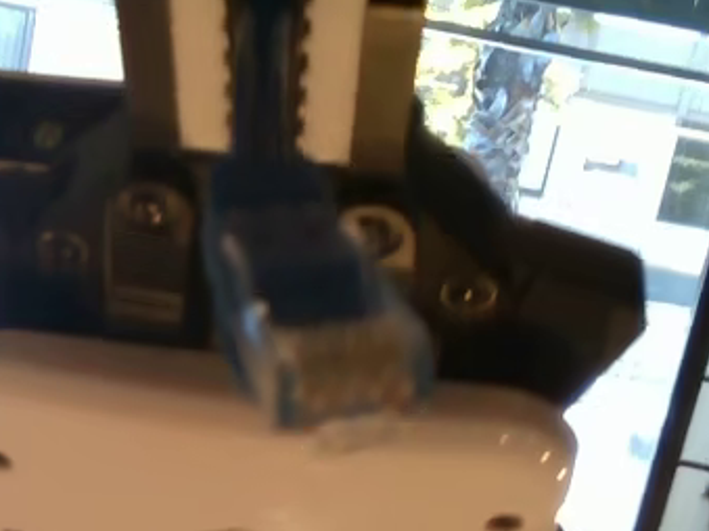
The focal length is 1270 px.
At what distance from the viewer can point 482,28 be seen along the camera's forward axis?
8.797 feet

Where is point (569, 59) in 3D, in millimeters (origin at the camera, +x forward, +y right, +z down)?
(2589, 418, -402)

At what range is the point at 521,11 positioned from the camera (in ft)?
8.674

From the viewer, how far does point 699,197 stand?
242.7 cm

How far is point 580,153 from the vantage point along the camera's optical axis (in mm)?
2570

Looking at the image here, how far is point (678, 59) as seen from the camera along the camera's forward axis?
2.475 m

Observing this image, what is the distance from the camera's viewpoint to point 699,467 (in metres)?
2.345

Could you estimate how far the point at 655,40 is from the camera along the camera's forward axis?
2.498 meters

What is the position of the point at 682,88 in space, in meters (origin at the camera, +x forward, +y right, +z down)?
(2.462, 0.602, -0.324)

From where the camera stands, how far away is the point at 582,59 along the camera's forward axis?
101.22 inches

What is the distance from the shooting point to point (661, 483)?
7.738ft
